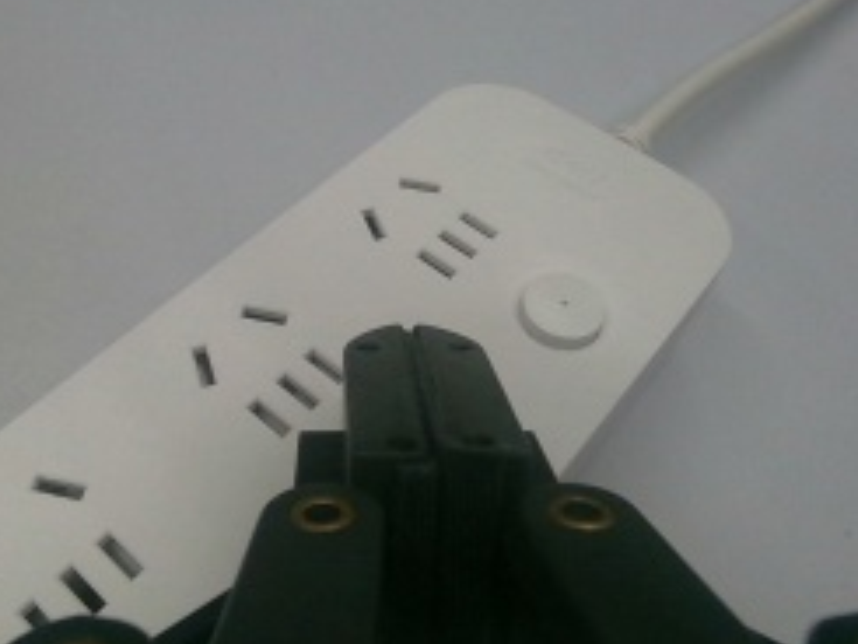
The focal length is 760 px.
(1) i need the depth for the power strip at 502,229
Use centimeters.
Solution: ~14.2 cm
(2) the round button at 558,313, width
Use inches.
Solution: ~0.6 in
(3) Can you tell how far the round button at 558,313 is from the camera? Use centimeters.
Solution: ~12.9 cm
